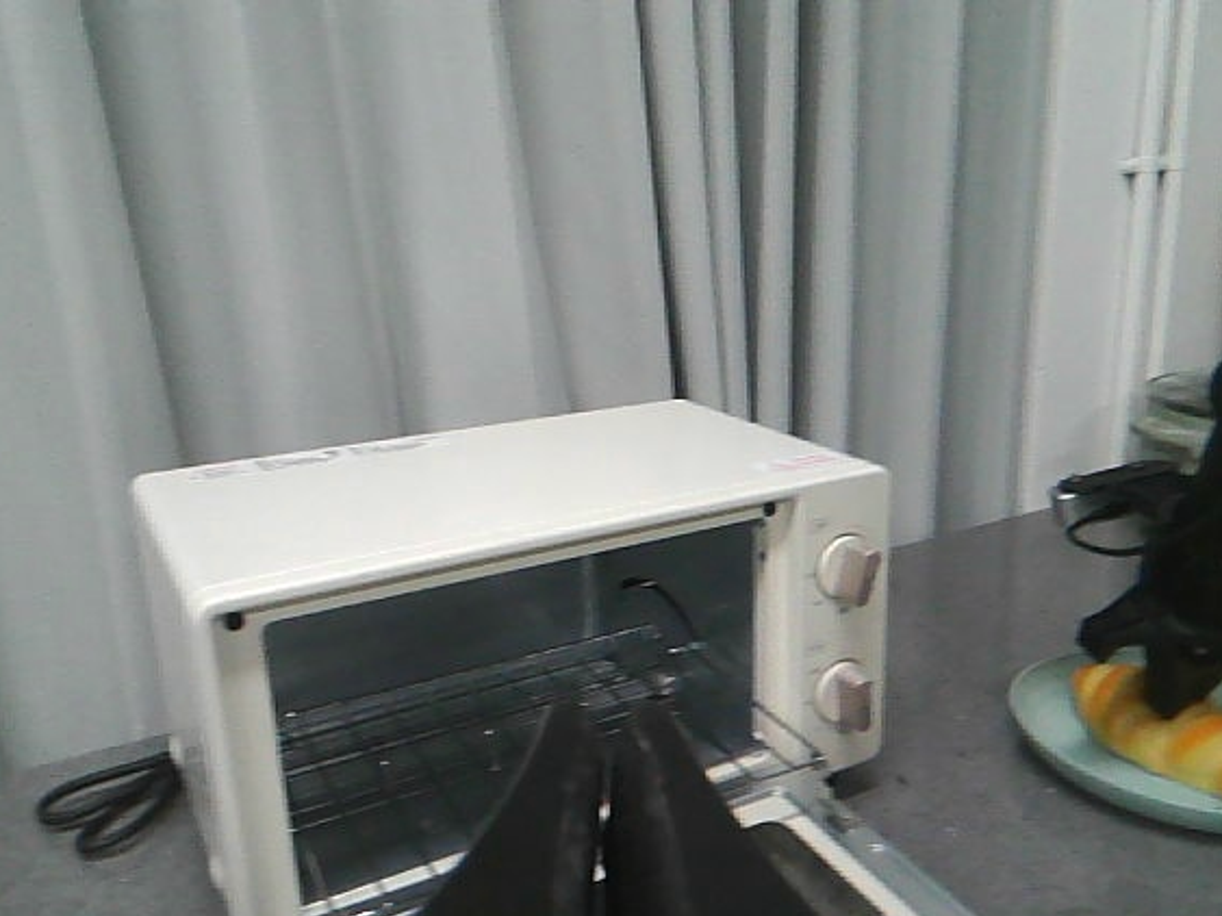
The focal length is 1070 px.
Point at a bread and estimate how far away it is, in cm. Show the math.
Position in the image: (1210, 749)
Endpoints: (1170, 775), (1206, 699)
Apparent size = √((1206 - 1170)² + (775 - 699)²) = 84 px
Real size ≈ 5.0 cm
Depth = focal length · real size / apparent size = 1070 · 5.0 / 84 = 63.7 cm
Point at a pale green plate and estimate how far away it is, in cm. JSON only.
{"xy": [1042, 695], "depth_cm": 69.2}
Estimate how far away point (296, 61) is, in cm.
67.0
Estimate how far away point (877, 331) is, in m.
0.980
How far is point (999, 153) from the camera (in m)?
0.992
